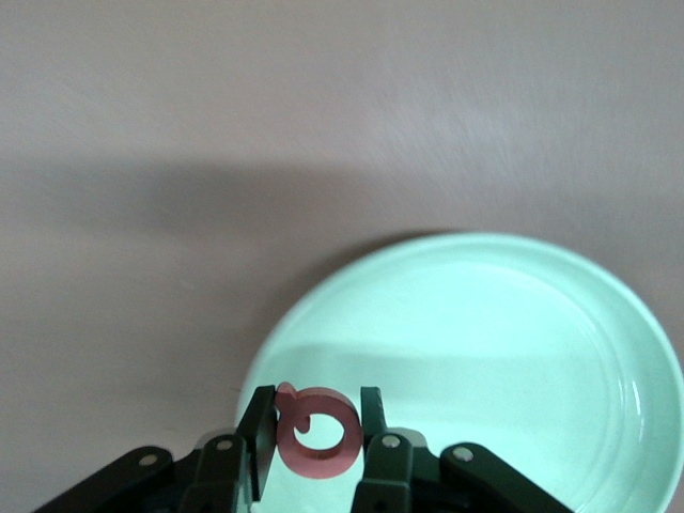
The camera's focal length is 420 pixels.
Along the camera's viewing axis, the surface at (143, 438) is 21.1 cm out.
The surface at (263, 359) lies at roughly 17.5 cm from the camera.
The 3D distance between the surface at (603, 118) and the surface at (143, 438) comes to 26.7 cm.
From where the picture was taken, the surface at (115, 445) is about 21.2 cm away.
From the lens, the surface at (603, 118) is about 17.8 cm away.
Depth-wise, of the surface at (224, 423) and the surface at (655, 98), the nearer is the surface at (655, 98).
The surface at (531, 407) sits 20.1 cm from the camera.
